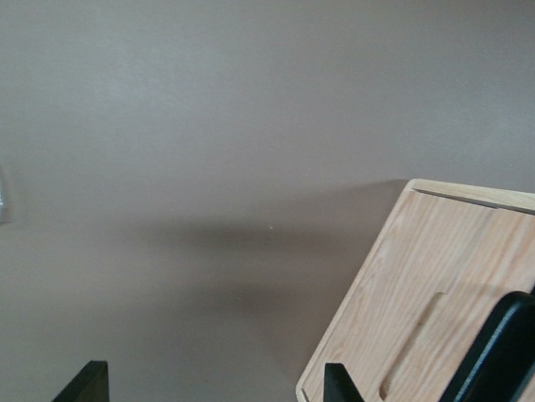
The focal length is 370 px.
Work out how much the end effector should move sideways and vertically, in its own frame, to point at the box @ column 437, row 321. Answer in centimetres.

Right 19.6 centimetres / down 5.9 centimetres

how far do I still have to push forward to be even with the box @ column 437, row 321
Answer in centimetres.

16.7 centimetres

